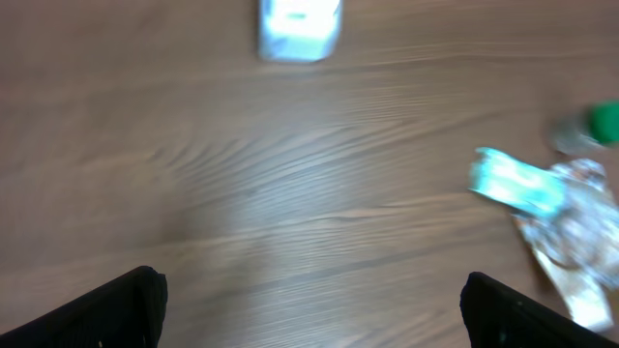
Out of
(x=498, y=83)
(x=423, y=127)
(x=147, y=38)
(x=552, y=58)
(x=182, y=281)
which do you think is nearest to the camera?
(x=182, y=281)

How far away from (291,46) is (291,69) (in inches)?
1.53

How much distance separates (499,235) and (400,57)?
1.052 ft

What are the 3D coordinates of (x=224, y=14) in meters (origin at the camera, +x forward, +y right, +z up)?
(0.453, -0.124, 0.232)

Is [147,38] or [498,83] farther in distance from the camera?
[498,83]

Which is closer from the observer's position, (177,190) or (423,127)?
(177,190)

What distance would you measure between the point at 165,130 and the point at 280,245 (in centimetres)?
21.3

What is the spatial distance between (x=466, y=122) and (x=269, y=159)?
0.325 m

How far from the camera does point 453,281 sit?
18.07 inches

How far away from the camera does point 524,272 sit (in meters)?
0.486

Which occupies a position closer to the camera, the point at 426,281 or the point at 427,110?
the point at 426,281

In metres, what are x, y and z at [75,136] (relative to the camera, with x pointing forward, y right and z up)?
(0.387, -0.292, 0.047)

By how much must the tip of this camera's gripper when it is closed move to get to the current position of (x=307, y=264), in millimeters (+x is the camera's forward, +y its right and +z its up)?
(325, -4, -86)

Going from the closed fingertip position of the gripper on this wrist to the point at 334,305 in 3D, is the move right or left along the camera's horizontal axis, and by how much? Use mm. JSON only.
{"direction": "right", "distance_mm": 32}

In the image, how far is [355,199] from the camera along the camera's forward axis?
1.469ft

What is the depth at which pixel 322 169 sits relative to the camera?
44.5cm

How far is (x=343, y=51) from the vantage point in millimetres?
482

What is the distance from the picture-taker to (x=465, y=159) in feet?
1.628

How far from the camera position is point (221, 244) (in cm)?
40.2

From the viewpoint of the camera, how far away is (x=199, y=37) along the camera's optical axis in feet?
1.443

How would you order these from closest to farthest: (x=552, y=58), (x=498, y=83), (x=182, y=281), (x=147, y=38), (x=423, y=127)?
(x=182, y=281), (x=147, y=38), (x=423, y=127), (x=498, y=83), (x=552, y=58)

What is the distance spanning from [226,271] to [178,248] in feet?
0.217

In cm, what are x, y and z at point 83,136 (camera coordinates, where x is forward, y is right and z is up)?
(38.9, -28.3, 4.7)

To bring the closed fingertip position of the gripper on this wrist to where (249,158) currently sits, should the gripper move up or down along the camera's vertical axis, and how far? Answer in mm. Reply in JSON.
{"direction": "up", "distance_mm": 56}

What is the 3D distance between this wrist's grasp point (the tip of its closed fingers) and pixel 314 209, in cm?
33.9

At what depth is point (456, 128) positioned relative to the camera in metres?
0.502

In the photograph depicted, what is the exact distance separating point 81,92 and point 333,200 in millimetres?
356
